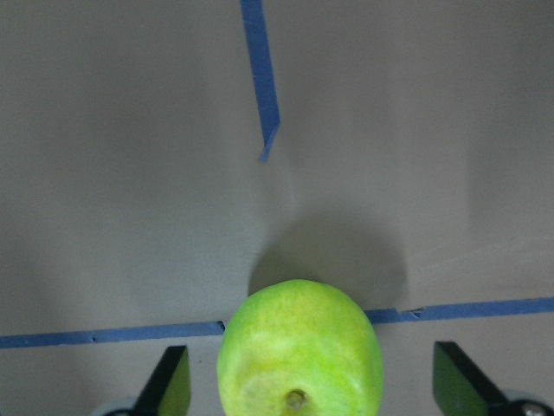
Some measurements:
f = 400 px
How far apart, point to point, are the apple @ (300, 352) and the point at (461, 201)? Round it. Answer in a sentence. A straight line from the apple @ (300, 352) to the point at (461, 201) would be 11 cm long.
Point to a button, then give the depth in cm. No button in view, so I can't say.
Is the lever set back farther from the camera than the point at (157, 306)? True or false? There isn't a lever in this view.
